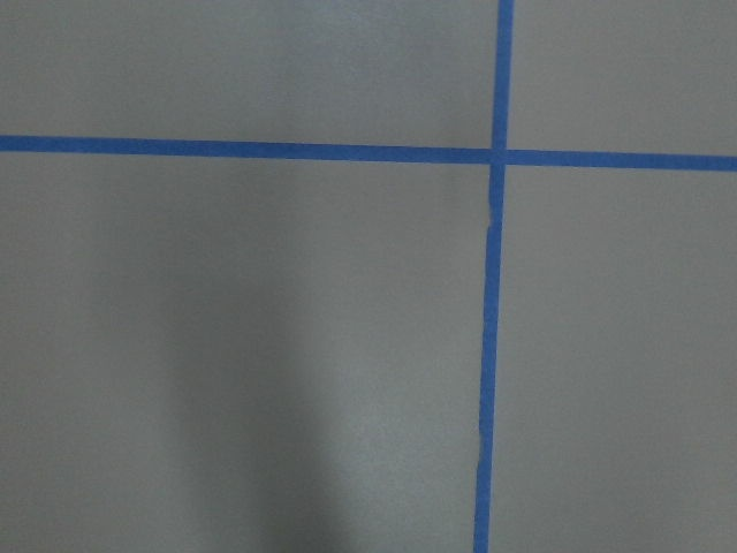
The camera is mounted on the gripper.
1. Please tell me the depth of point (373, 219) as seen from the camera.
Approximately 342mm
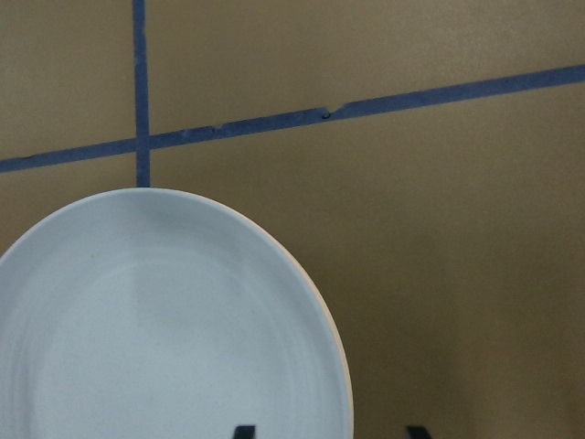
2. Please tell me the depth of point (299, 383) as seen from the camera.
Approximately 219mm
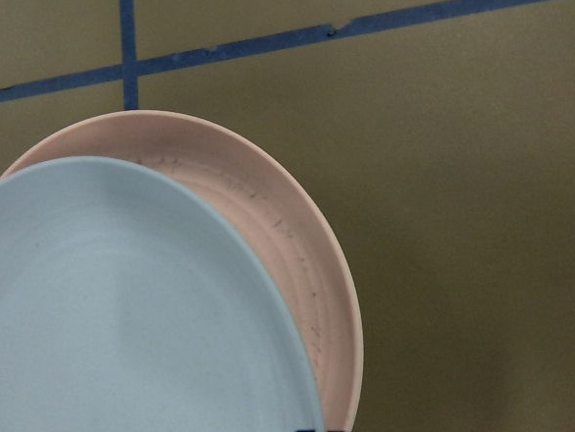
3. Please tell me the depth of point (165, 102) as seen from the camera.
Approximately 271mm
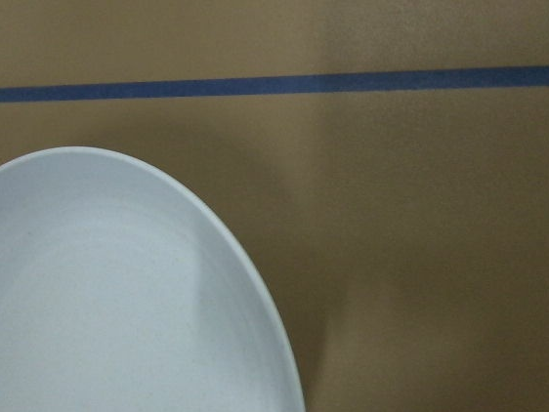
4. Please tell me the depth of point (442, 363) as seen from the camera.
Approximately 222mm
